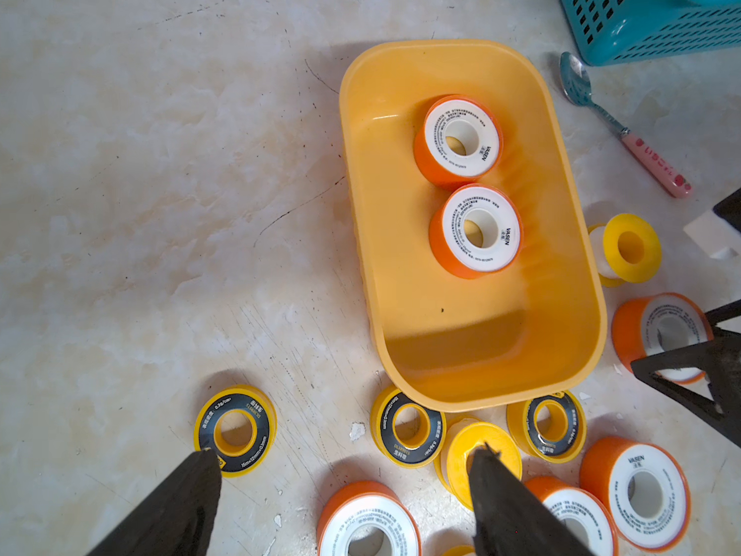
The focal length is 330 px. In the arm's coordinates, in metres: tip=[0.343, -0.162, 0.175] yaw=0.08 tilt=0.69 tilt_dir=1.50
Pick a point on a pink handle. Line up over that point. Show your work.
Pink handle: at (666, 175)
Where the gripper would land: (310, 405)
Gap right in the image ≈ 0.336 m
Gap up in the image ≈ 0.191 m
Image right, in the arm's axes = (cos(yaw), sin(yaw)) = (cos(0.08), sin(0.08)) = (0.997, 0.080)
Image up, in the arm's axes = (-sin(yaw), cos(yaw)) = (-0.080, 0.997)
Move = gap right × image right + gap up × image up = 0.336 × (0.997, 0.080) + 0.191 × (-0.080, 0.997) = (0.320, 0.217) m
Target = tip + move = (0.343, -0.162) + (0.320, 0.217) = (0.663, 0.055) m
Distance to move = √(0.320² + 0.217²) = 0.387 m
Lined up already (within 0.02 m)? 0.387 ≥ 0.02, so no
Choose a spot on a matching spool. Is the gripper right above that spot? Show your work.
Matching spool: at (242, 401)
Where the gripper would land: (310, 405)
Gap right in the image ≈ -0.047 m
Gap up in the image ≈ 0.005 m
Image right, in the arm's axes = (cos(yaw), sin(yaw)) = (cos(0.08), sin(0.08)) = (0.997, 0.080)
Image up, in the arm's axes = (-sin(yaw), cos(yaw)) = (-0.080, 0.997)
Move = gap right × image right + gap up × image up = -0.047 × (0.997, 0.080) + 0.005 × (-0.080, 0.997) = (-0.047, 0.001) m
Target = tip + move = (0.343, -0.162) + (-0.047, 0.001) = (0.296, -0.161) m
Distance to move = √((-0.047)² + 0.001²) = 0.047 m
Lined up (within 0.02 m)? 0.047 ≥ 0.02, so no
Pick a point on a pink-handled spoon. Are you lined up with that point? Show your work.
Pink-handled spoon: at (574, 77)
Where the gripper would land: (310, 405)
Gap right in the image ≈ 0.251 m
Gap up in the image ≈ 0.281 m
Image right, in the arm's axes = (cos(yaw), sin(yaw)) = (cos(0.08), sin(0.08)) = (0.997, 0.080)
Image up, in the arm's axes = (-sin(yaw), cos(yaw)) = (-0.080, 0.997)
Move = gap right × image right + gap up × image up = 0.251 × (0.997, 0.080) + 0.281 × (-0.080, 0.997) = (0.228, 0.300) m
Target = tip + move = (0.343, -0.162) + (0.228, 0.300) = (0.571, 0.138) m
Distance to move = √(0.228² + 0.300²) = 0.377 m
Lined up (within 0.02 m)? 0.377 ≥ 0.02, so no
